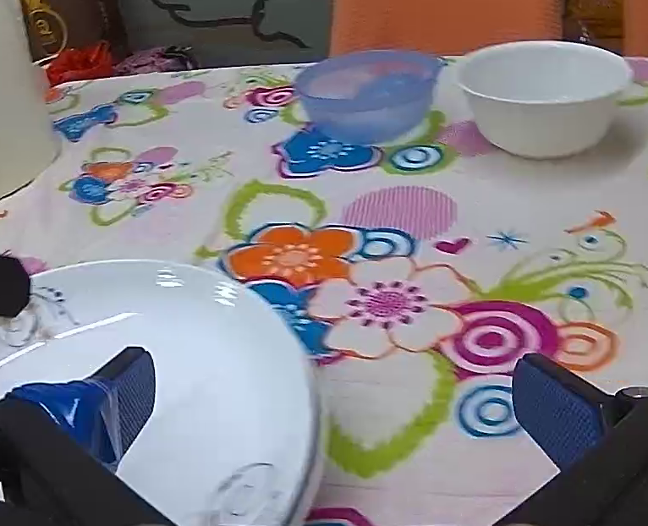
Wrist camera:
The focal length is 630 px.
**Say how far the spot at x=120, y=306 is from the spot at x=226, y=397. I need it in millimeters. Number only.**
73

**Distance of the spot at x=155, y=252 from the lens in millimeters? Number only.**
353

**For this image, determine the depth of the spot at x=226, y=397. I need it in millimeters. Number only.**
220

**How far back from the lens is the spot at x=322, y=8 in millimeters? Number only.**
1519

